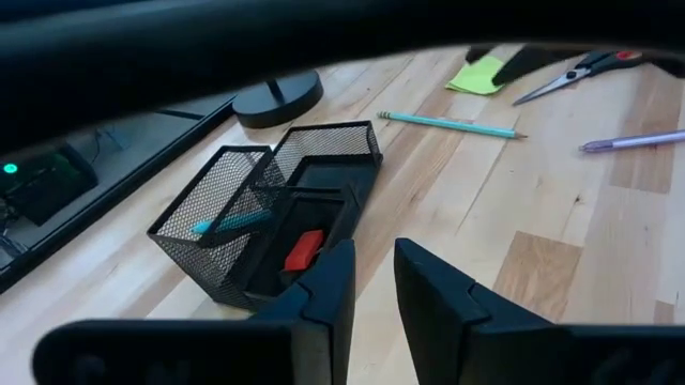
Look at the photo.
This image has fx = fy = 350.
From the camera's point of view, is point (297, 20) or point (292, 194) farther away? point (292, 194)
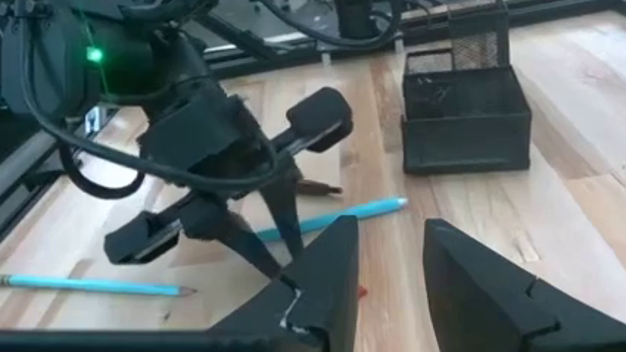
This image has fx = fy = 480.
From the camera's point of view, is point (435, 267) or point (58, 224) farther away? point (58, 224)
